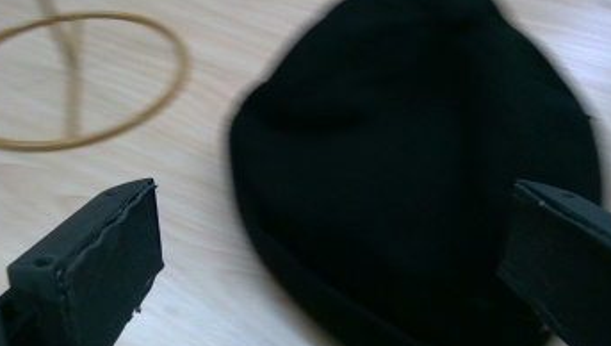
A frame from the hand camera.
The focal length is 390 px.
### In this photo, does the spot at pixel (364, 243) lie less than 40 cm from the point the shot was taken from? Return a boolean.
true

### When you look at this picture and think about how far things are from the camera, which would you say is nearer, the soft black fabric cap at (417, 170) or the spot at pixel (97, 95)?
The soft black fabric cap at (417, 170).

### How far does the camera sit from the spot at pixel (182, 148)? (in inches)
About 9.1 in.

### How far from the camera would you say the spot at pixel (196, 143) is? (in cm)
The camera is 23.6 cm from the spot at pixel (196, 143).

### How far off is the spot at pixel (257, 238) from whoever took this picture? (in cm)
Maybe 17.9 cm.

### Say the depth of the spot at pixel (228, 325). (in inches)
Around 6.6 in.

